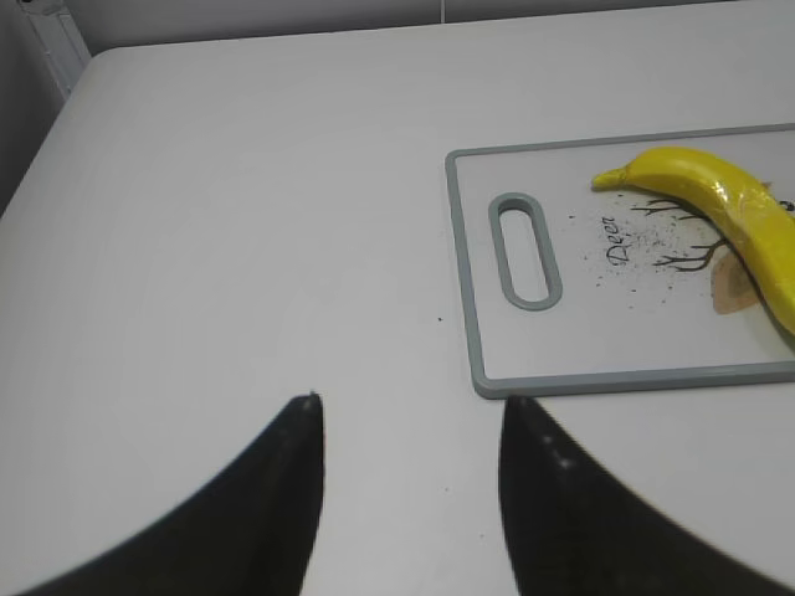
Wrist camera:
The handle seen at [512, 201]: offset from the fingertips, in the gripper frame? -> 80 mm right, then 34 mm down, then 354 mm forward
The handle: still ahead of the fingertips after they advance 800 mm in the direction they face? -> no
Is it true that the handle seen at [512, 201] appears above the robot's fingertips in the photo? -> yes
